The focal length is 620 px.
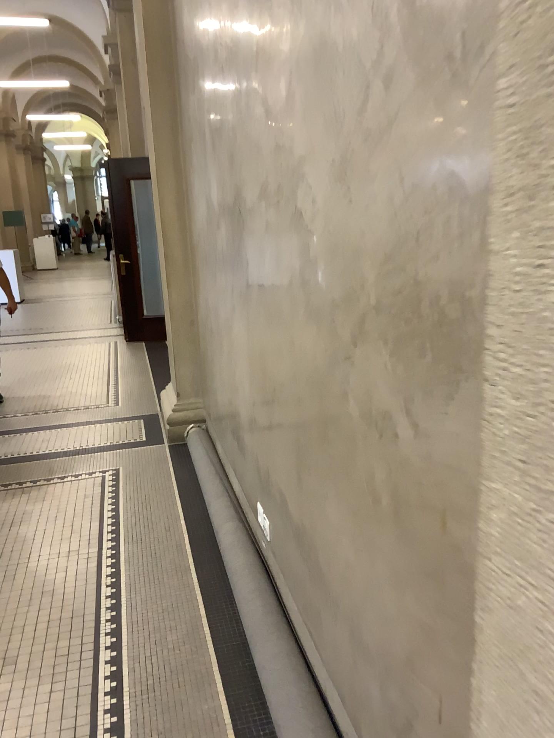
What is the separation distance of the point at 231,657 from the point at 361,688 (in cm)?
78

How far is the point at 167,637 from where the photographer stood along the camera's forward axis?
7.47 ft

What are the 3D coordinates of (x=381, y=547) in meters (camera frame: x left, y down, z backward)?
(-0.21, 0.37, -1.26)

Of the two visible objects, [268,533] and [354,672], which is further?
[268,533]

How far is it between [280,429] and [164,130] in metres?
2.72

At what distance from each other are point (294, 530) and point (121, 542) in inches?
51.3

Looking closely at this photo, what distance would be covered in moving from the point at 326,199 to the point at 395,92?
0.39 m

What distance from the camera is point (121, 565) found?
276 centimetres

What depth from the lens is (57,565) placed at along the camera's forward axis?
2.78 metres

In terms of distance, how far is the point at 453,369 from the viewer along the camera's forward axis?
905 millimetres

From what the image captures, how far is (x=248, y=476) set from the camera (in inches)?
106

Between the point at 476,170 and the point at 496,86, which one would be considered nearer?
the point at 496,86

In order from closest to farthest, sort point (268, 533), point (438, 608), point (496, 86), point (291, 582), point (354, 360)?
point (496, 86)
point (438, 608)
point (354, 360)
point (291, 582)
point (268, 533)

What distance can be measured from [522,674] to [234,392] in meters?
2.35

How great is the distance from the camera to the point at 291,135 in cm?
157

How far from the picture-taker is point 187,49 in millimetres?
3076

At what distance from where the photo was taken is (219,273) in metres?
2.93

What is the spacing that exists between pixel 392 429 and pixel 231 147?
5.16ft

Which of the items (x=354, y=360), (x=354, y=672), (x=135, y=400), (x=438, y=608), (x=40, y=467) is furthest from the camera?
(x=135, y=400)

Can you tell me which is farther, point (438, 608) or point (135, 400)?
point (135, 400)

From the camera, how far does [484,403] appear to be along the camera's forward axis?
52 centimetres

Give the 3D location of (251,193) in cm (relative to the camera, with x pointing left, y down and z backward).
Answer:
(9, -59, -210)

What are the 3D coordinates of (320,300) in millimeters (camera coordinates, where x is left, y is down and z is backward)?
(-102, -162, -1492)
